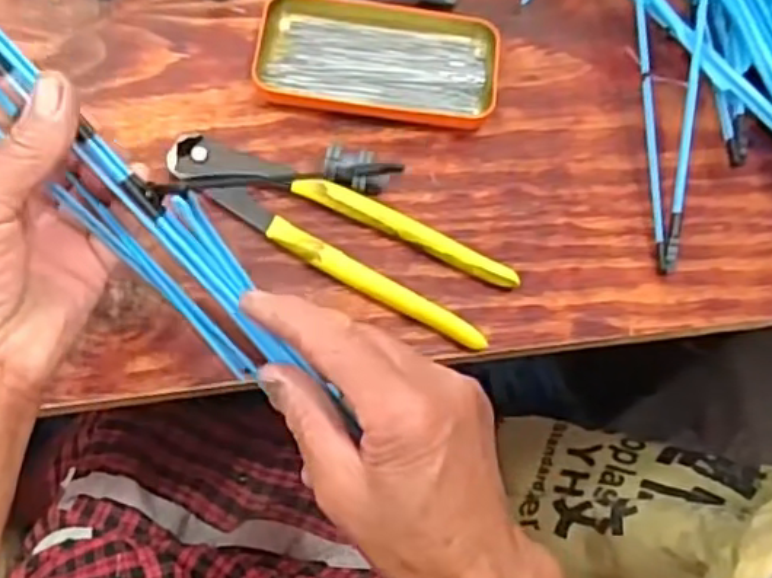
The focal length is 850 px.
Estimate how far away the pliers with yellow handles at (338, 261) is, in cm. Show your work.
Edge pixels: (172, 145), (489, 342)
Real size ≈ 20.9 cm
Apparent size = sqrt((489 - 172)^2 + (342 - 145)^2) = 373 px
Distance = focal length * real size / apparent size = 850 * 20.9 / 373 = 47.6 cm
